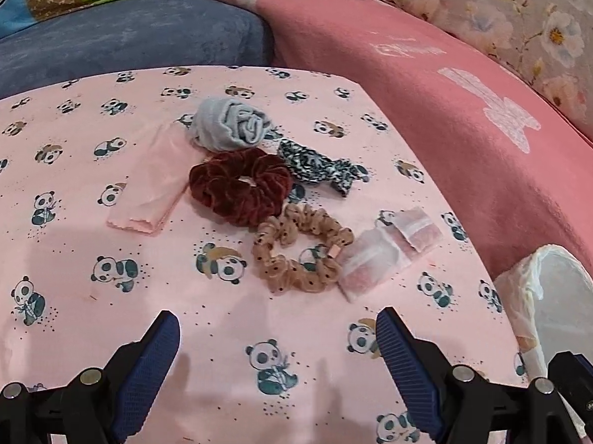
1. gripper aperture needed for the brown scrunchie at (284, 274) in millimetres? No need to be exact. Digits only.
62
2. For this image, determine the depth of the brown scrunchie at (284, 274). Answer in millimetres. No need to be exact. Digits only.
196
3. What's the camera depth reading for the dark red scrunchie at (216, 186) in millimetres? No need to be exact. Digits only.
206
